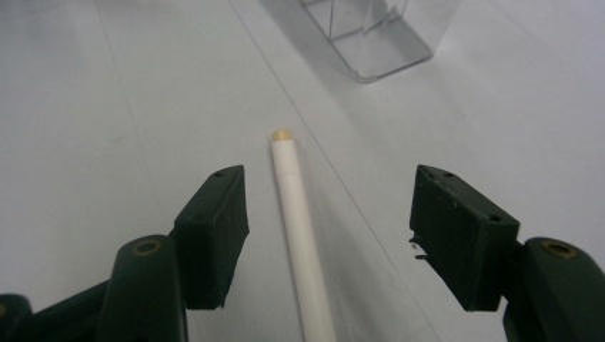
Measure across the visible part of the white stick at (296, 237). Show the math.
Physical size ≈ 1.3 cm
Endpoints: (286, 240), (313, 234)
Size in pixels = sqrt((313 - 286)^2 + (240 - 234)^2) = 28 px
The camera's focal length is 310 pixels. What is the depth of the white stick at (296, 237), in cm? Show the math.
Distance = focal length * physical size / size in pixels = 310 * 1.3 / 28 = 14.4 cm
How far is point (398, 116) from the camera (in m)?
0.18
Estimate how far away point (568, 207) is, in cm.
15.9
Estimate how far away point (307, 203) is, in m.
0.16
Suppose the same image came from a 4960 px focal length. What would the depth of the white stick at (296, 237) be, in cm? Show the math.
Distance = focal length * physical size / size in pixels = 4960 * 1.3 / 28 = 230.3 cm
